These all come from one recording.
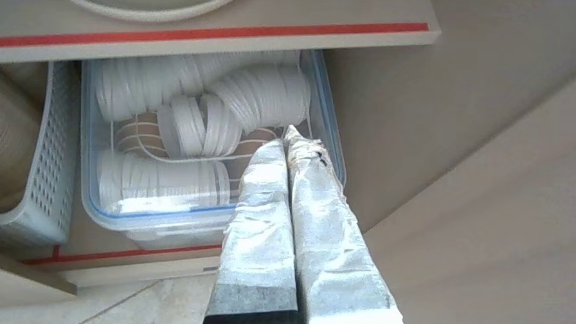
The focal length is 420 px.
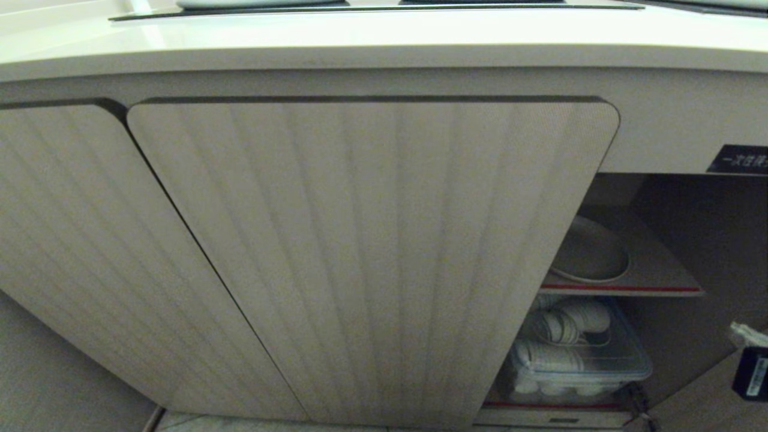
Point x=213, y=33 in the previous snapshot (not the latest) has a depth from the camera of 31 centimeters.
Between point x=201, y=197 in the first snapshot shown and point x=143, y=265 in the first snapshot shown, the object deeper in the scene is point x=143, y=265 in the first snapshot shown.
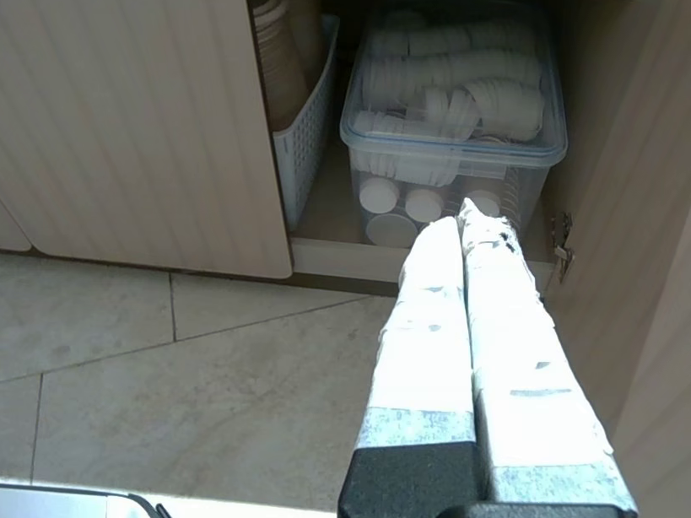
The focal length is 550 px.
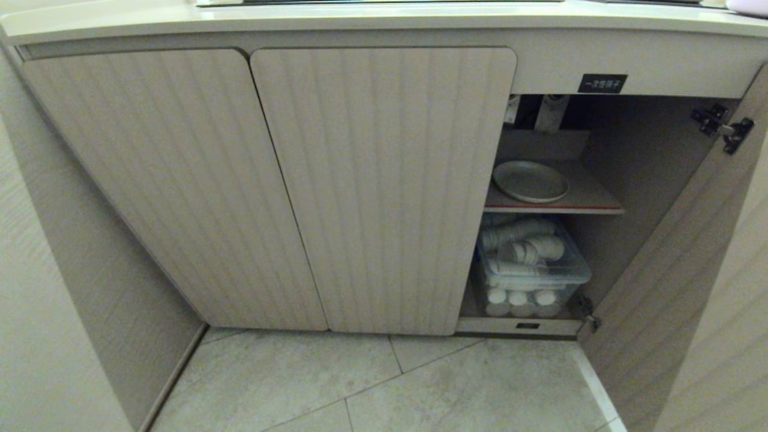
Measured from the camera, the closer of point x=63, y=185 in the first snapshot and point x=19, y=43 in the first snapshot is point x=19, y=43 in the first snapshot.
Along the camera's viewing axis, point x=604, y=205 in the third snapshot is 60 centimeters out.
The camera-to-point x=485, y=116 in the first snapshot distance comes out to 29 centimeters.
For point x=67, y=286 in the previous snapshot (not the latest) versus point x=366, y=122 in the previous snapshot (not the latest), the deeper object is point x=67, y=286 in the previous snapshot (not the latest).
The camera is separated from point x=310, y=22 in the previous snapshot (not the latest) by 85 centimeters.
